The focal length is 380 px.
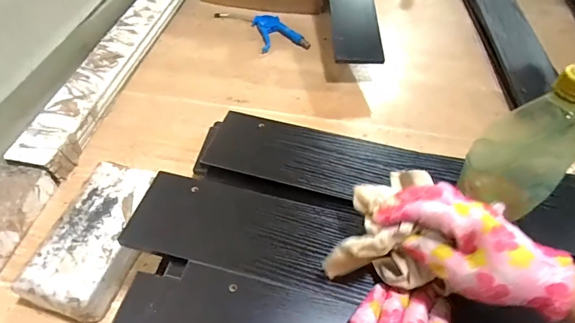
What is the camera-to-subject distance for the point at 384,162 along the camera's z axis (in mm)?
476

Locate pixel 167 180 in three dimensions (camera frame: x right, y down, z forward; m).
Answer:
(-0.143, 0.022, 0.449)

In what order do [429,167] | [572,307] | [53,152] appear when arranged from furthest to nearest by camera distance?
[53,152] → [429,167] → [572,307]

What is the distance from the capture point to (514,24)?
0.846 meters

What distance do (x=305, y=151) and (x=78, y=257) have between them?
313 millimetres

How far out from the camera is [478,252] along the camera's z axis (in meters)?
0.294

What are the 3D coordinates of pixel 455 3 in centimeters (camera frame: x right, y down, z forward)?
(43.9, -41.5, 100.2)

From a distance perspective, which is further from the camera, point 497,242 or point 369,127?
point 369,127

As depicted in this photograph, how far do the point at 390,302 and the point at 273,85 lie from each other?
541mm

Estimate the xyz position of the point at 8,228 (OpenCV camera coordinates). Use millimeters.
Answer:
(-384, 92, 516)

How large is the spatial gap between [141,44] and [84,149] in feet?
0.837

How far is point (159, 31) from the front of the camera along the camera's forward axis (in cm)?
82.8

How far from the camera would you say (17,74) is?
1.793 ft

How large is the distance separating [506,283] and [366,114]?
0.490 metres

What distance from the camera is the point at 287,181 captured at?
45.8 centimetres

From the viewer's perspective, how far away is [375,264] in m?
0.373

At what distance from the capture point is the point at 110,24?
805mm

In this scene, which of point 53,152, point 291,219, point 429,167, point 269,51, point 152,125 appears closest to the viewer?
point 291,219

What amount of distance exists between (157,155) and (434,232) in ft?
1.625

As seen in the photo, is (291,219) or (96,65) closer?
(291,219)

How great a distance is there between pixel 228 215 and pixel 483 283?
0.853ft

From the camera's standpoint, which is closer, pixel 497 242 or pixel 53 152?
pixel 497 242

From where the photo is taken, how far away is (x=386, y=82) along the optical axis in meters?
0.833
